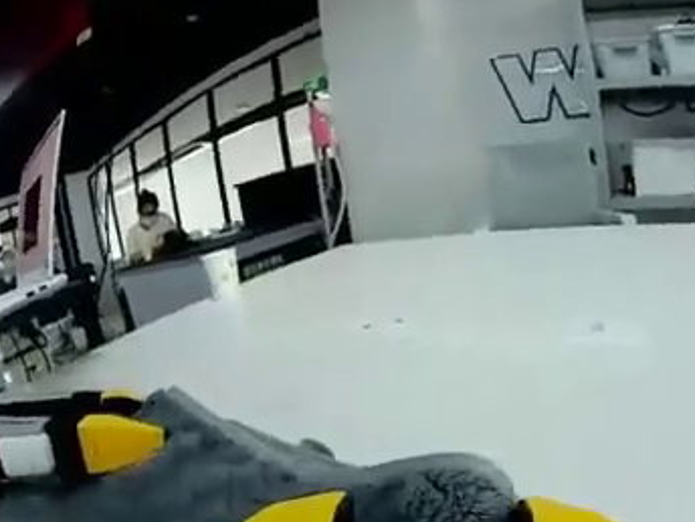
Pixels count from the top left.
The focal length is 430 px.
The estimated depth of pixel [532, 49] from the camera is 2.18 m.
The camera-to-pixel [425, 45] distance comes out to 2.31 m.
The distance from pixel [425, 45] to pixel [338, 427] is 2.53 m.
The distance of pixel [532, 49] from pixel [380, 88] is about 0.96 m.
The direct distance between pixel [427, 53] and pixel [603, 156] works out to 1.26 m.
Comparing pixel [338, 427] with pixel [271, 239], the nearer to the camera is pixel [338, 427].
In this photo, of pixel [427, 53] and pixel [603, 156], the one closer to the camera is pixel [603, 156].
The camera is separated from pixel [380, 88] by 2.53 m.
